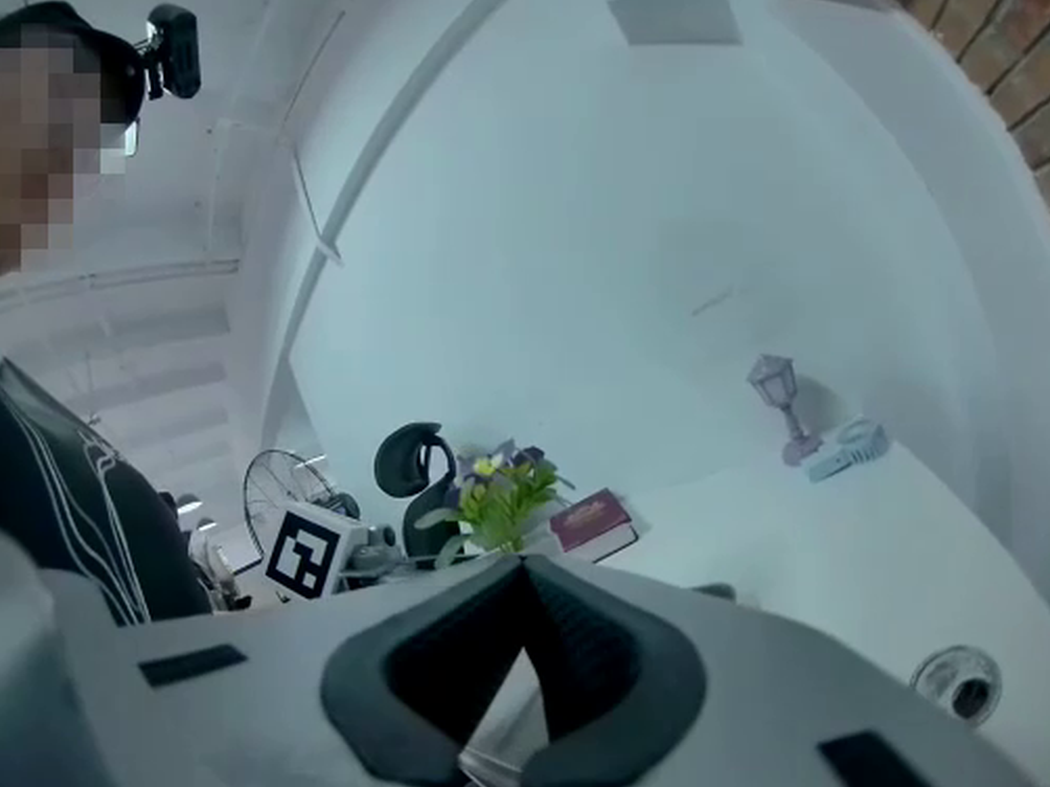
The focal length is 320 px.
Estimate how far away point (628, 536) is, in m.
0.501
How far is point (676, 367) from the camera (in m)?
0.579
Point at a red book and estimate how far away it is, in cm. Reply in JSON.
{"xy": [592, 528], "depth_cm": 54.7}
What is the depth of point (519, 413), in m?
0.808
